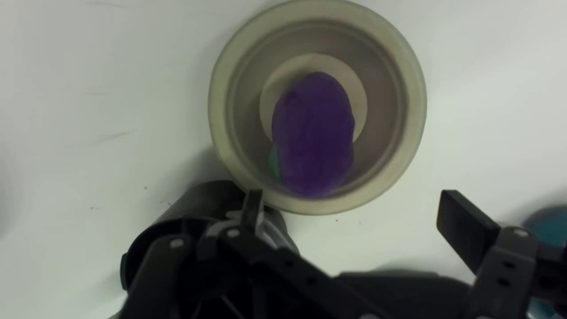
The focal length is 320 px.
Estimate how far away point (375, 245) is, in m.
0.30
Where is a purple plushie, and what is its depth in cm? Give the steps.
Location: (313, 118)
Edges: (274, 143), (353, 127)
Size in pixels = sqrt((353 - 274)^2 + (143 - 127)^2) = 81 px
Physical size ≈ 5.2 cm
Depth = focal length * physical size / size in pixels = 320 * 5.2 / 81 = 20.5 cm
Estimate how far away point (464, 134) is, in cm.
26.8
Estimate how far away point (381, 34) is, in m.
0.22
